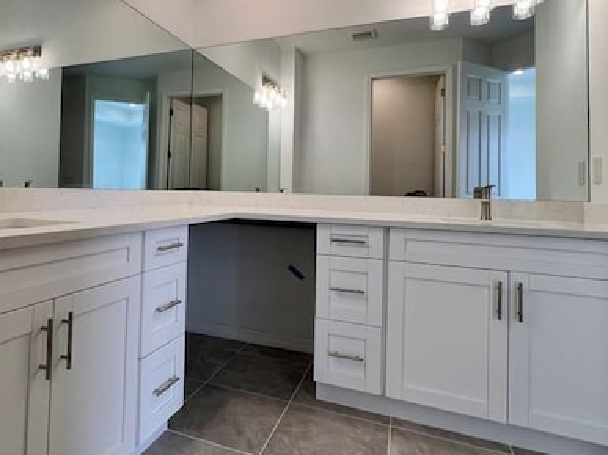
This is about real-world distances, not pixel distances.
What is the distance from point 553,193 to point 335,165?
1.04 m

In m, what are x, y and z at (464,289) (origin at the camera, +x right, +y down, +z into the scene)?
(0.59, 0.22, 1.73)

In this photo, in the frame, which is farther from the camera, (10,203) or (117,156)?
(117,156)

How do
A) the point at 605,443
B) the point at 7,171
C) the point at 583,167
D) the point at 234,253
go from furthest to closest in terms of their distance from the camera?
the point at 234,253
the point at 583,167
the point at 605,443
the point at 7,171

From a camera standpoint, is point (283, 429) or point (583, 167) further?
point (583, 167)

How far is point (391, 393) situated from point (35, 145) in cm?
182

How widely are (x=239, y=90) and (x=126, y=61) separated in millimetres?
810

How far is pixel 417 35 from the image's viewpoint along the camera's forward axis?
2.22 m

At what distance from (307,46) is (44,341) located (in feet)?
6.98

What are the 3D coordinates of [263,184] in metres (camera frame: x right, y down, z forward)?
(-0.29, -0.29, 2.53)

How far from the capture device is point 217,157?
2547 mm

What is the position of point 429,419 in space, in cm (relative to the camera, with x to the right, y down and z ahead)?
(48, 77, 188)

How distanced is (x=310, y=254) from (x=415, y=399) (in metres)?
0.96

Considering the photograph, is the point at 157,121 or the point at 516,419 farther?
the point at 157,121

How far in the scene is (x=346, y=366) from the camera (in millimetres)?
1897

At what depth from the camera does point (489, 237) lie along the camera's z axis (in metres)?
1.69

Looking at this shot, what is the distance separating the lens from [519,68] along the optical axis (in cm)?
212

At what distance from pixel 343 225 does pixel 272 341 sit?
1.12m

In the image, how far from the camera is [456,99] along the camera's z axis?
221 cm

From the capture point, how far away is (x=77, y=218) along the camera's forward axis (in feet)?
4.30

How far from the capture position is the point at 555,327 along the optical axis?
5.48 ft

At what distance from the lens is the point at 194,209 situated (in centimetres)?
216

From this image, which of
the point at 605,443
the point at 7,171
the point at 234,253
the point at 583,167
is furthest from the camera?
the point at 234,253
